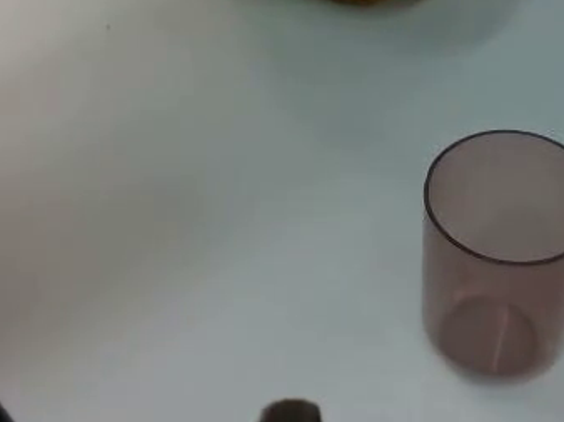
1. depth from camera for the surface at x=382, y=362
Looking through the camera, the surface at x=382, y=362 is about 17.7 inches away.
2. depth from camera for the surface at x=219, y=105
Looking through the camera, the surface at x=219, y=105 is about 22.2 inches away.
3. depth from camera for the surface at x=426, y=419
Looking through the camera, the surface at x=426, y=419 is about 17.0 inches away.
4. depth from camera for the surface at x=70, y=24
Looking through the camera, the surface at x=70, y=24 is about 24.2 inches away.
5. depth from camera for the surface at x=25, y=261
Looking through the camera, the surface at x=25, y=261 is about 19.7 inches away.
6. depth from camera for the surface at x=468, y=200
Looking through the camera, the surface at x=468, y=200 is about 16.7 inches away.
